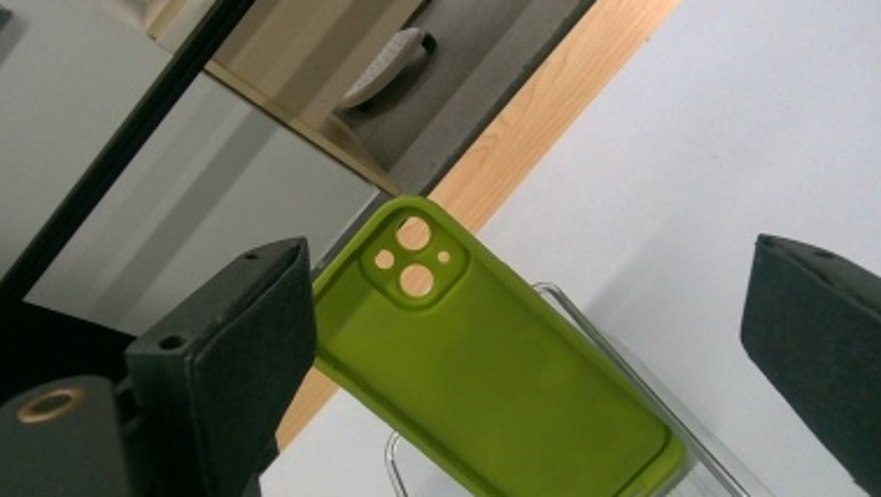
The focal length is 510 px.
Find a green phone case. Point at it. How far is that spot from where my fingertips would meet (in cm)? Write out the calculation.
Where the fingertips would meet: pixel (517, 263), depth ≈ 11.4 cm
Green phone case: pixel (492, 372), depth ≈ 19.7 cm
Forward = object depth - fingertip depth = 19.7 - 11.4 = 8.3 cm
Right of the fingertips ≈ -0.2 cm
Down from the fingertips ≈ 4.8 cm
Distance = √(forward² + right² + down²) = √(8.3² + (-0.2)² + 4.8²) = 9.6 cm
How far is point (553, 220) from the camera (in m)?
0.305
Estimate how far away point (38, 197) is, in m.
1.074
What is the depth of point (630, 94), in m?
0.310
